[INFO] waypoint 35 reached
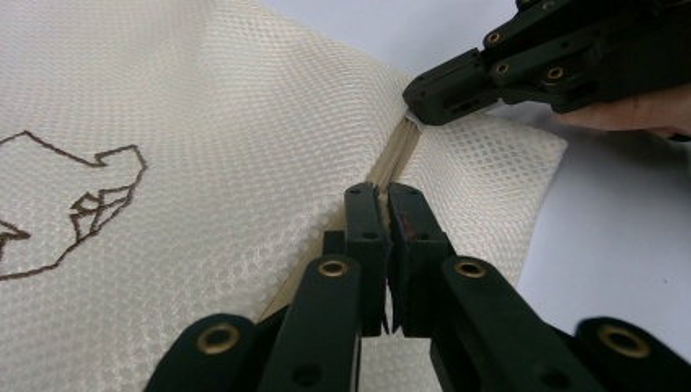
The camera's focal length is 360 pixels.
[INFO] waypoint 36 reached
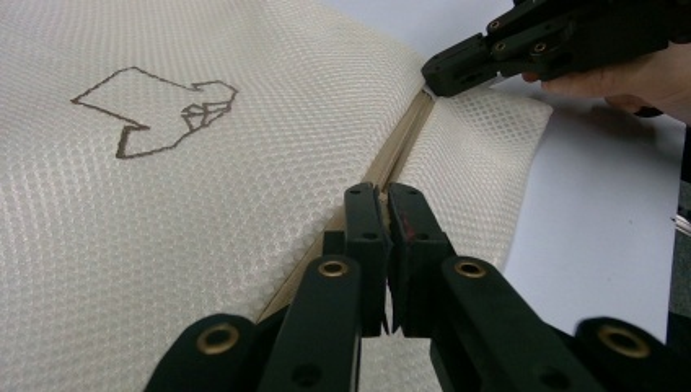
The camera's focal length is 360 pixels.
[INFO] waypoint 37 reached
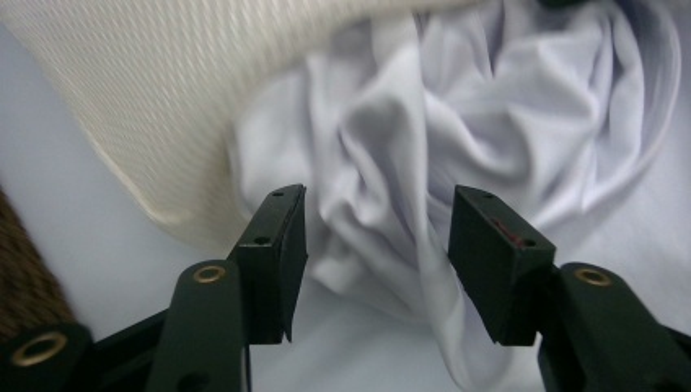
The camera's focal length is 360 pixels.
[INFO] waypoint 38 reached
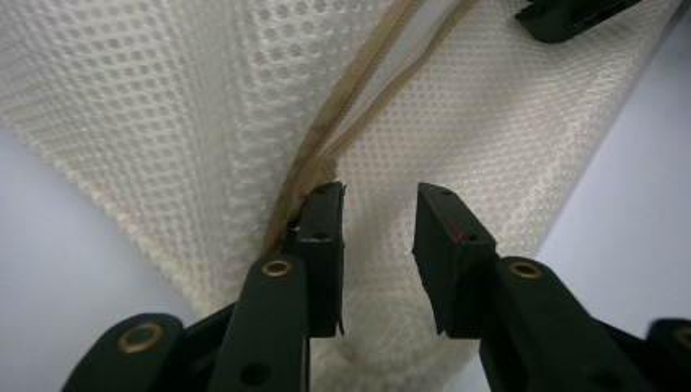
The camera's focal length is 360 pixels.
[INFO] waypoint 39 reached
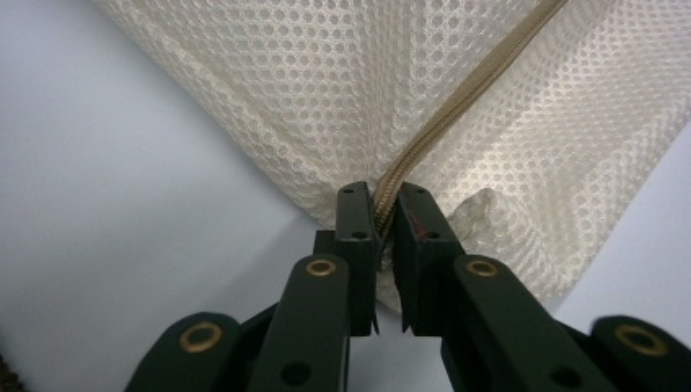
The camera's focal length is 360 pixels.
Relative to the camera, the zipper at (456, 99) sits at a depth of 0.10 meters.
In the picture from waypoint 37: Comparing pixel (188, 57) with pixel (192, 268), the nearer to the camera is pixel (192, 268).
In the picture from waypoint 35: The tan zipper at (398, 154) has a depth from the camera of 0.17 meters.
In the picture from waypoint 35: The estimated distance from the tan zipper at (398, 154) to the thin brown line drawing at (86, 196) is 0.13 meters.
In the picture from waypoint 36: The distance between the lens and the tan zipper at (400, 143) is 0.19 meters.
